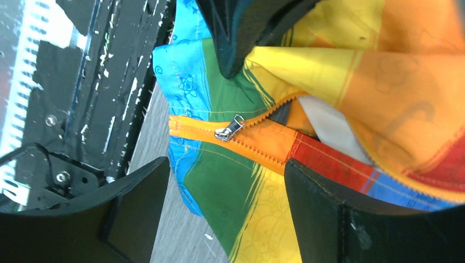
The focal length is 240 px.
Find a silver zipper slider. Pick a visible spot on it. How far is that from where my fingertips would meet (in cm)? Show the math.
Where the fingertips would meet: at (224, 163), depth ≈ 14.9 cm
Silver zipper slider: at (225, 132), depth ≈ 18.2 cm
Ahead = object depth - fingertip depth = 18.2 - 14.9 = 3.3 cm
Right of the fingertips ≈ 0.0 cm
Down from the fingertips ≈ -1.9 cm
Straight-line distance = √(ahead² + right² + down²) = √(3.3² + 0.0² + (-1.9)²) = 3.8 cm
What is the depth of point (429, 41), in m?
0.139
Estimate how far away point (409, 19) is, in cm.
14.0
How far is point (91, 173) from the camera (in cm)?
22.5
